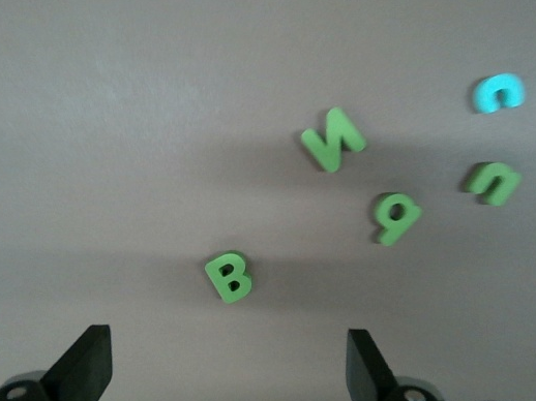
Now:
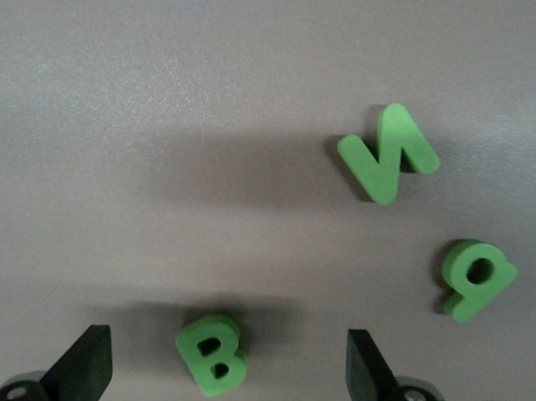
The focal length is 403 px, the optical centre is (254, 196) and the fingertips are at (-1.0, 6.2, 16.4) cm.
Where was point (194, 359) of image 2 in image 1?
[216, 279]
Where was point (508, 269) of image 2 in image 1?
[415, 209]
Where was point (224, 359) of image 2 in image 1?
[236, 278]
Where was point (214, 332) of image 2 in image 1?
[229, 260]
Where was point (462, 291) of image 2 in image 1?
[387, 226]
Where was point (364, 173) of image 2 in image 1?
[319, 153]
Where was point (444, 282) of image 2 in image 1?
[376, 221]
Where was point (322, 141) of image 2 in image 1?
[291, 134]
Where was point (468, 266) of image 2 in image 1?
[389, 209]
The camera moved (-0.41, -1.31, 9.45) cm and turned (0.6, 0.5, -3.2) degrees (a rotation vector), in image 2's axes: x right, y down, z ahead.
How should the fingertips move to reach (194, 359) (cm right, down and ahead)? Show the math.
Match in image 1: (216, 279)
Lens distortion: small
With the camera's turn undone = (216, 279) rotated by (-0.6, -0.5, 3.2) degrees = (208, 281)
Disparity in y = 281 − 359 = -78 px
Pixels from centre = 281 − 196 = 85 px
Depth = (focal length × move down − pixels from centre × move ahead) ÷ disparity = (403 × (-1.31) − 85 × 9.45) ÷ (-78) = (-527.93 − 803.25) ÷ (-78) = -1331.18 ÷ (-78) = 17.1 cm
Right of the camera = (x − centre x) × depth ÷ focal length = (194 − 254) × 17.1 ÷ 403 = -2.5 cm
Down from the camera = (y − centre y) × depth ÷ focal length = (359 − 196) × 17.1 ÷ 403 = 6.9 cm
From the fingertips = (right, down, depth) − fingertips = (-2.5, 6.9, 17.1) − (-1.0, 6.2, 16.4) = (-1.5, 0.7, 0.7) cm
Between the fingers? maybe
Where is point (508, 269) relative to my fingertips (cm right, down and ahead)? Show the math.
Match in image 1: (415, 209)
Lens distortion: small
With the camera's turn undone = (415, 209) rotated by (-0.6, -0.5, 3.2) degrees = (410, 222)
Disparity in x = 410 − 508 = -98 px
Pixels from centre = 410 − 254 = 156 px
Depth = (focal length × move right − pixels from centre × move ahead) ÷ disparity = (403 × (-0.41) − 156 × 9.45) ÷ (-98) = (-165.23 − 1474.2) ÷ (-98) = -1639.43 ÷ (-98) = 16.7 cm
Right of the camera ≈ 10.7 cm
Down from the camera ≈ 3.0 cm
From the fingertips = (right, down, depth) − fingertips = (10.7, 3.0, 16.7) − (-1.0, 6.2, 16.4) = (11.7, -3.2, 0.3) cm
Between the fingers? no
